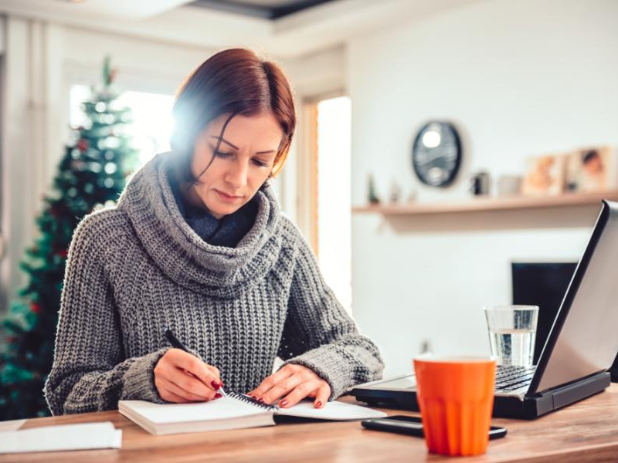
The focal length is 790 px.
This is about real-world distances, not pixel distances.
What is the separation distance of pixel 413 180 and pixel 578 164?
3.61 ft

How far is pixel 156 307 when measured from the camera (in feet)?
4.78

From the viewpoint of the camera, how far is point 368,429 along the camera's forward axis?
1.00 metres

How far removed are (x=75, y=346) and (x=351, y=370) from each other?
18.8 inches

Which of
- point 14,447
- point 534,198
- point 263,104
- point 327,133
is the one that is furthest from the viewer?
point 327,133

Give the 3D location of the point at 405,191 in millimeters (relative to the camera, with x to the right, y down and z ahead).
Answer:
(560, -230, 4556)

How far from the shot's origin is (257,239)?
150 cm

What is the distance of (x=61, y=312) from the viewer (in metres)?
1.38

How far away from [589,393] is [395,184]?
11.1 ft

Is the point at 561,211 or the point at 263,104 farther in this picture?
the point at 561,211

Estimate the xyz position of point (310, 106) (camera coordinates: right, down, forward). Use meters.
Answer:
(0.01, -0.87, 5.50)

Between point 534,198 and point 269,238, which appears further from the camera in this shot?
point 534,198

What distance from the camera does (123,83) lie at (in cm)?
494

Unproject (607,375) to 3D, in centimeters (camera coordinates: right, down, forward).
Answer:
(50, 24, 133)

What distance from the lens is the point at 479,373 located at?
2.70 ft

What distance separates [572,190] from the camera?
3.65 metres

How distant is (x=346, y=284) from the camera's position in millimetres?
5182

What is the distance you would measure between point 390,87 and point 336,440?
3.90 m

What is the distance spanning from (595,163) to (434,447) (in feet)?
9.75

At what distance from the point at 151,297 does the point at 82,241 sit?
0.16 metres

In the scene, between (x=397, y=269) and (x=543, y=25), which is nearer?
(x=543, y=25)

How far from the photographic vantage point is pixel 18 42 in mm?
4472

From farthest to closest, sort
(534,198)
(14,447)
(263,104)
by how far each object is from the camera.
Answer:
(534,198) → (263,104) → (14,447)
